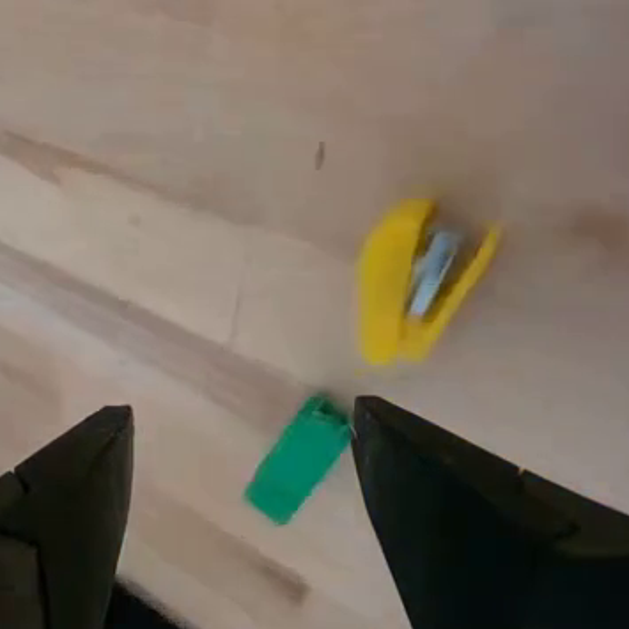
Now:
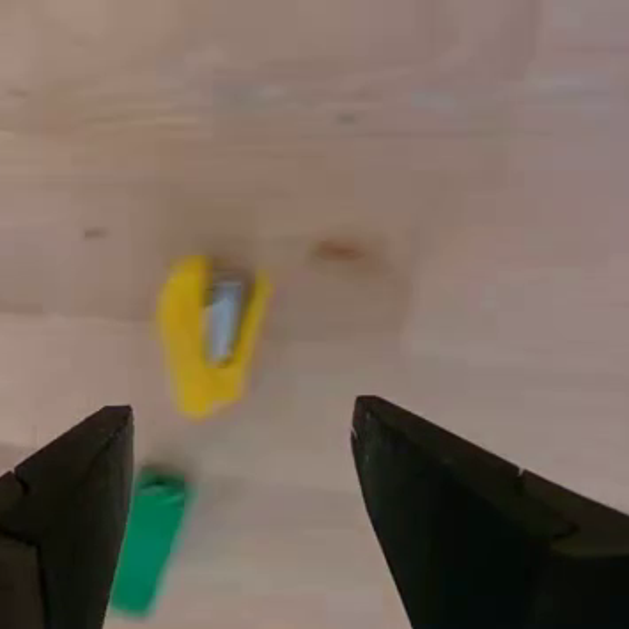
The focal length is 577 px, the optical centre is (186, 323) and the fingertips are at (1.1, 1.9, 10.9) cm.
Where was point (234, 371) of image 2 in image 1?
[430, 330]
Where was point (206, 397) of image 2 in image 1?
[391, 348]
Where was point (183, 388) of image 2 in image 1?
[366, 336]
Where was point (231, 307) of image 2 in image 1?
[441, 266]
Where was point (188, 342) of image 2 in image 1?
[385, 294]
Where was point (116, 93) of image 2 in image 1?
out of view
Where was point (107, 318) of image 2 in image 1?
[316, 246]
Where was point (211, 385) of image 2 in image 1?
[400, 338]
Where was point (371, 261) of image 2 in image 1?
out of view
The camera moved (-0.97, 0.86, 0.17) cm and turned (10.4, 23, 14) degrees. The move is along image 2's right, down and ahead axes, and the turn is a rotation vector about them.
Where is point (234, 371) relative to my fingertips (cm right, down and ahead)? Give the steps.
Match in image 1: (430, 330)
Lens distortion: small
With the camera's turn undone = (430, 330) rotated by (-10.4, -23, -14) degrees = (195, 403)
Disparity in x = 195 - 234 = -39 px
Pixels from centre = 195 - 186 = 9 px
Depth = (focal length · move right - pixels from centre · move ahead) / disparity = (577 · (-0.97) - 9 · 0.17) / (-39) = (-559.69 - 1.53) / (-39) = -561.22 / (-39) = 14.4 cm
Right of the camera = (x - centre x) · depth / focal length = (234 - 186) · 14.4 / 577 = 1.2 cm
Down from the camera = (y - centre y) · depth / focal length = (371 - 323) · 14.4 / 577 = 1.2 cm
Offset = (right, down, depth) - fingertips = (1.2, 1.2, 14.4) - (1.1, 1.9, 10.9) = (0.1, -0.7, 3.5) cm
Between the fingers? no
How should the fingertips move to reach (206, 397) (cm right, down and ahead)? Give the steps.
Match in image 1: (391, 348)
Lens distortion: small
With the camera's turn undone = (391, 348) rotated by (-10.4, -23, -14) degrees = (167, 430)
Disparity in x = 167 - 206 = -39 px
Pixels from centre = 167 - 186 = -19 px
Depth = (focal length · move right - pixels from centre · move ahead) / disparity = (577 · (-0.97) - (-19) · 0.17) / (-39) = (-559.69 - (-3.23)) / (-39) = -556.46 / (-39) = 14.3 cm
Right of the camera = (x - centre x) · depth / focal length = (206 - 186) · 14.3 / 577 = 0.5 cm
Down from the camera = (y - centre y) · depth / focal length = (397 - 323) · 14.3 / 577 = 1.8 cm
Offset = (right, down, depth) - fingertips = (0.5, 1.8, 14.3) - (1.1, 1.9, 10.9) = (-0.6, -0.1, 3.4) cm
Between the fingers? no
